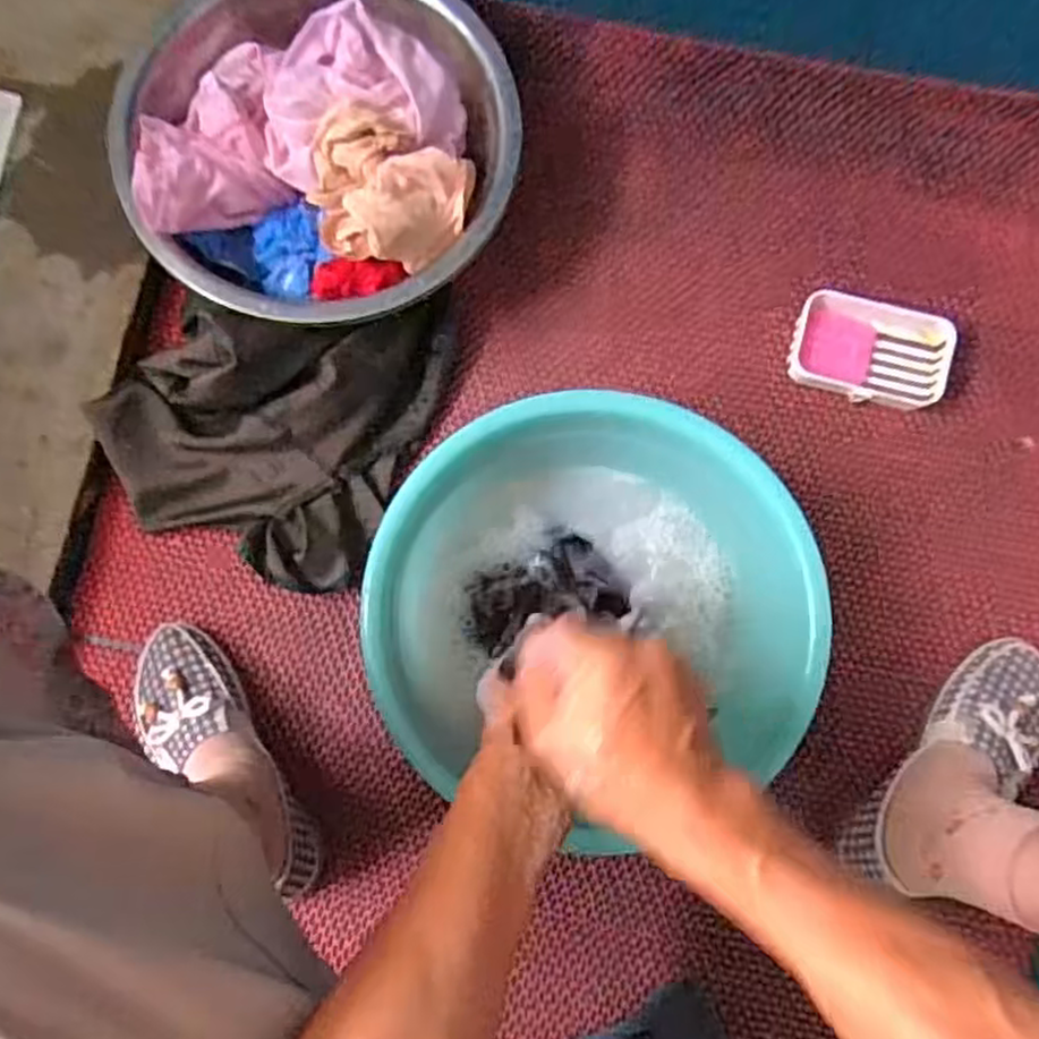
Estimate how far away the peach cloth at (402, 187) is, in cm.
63.9
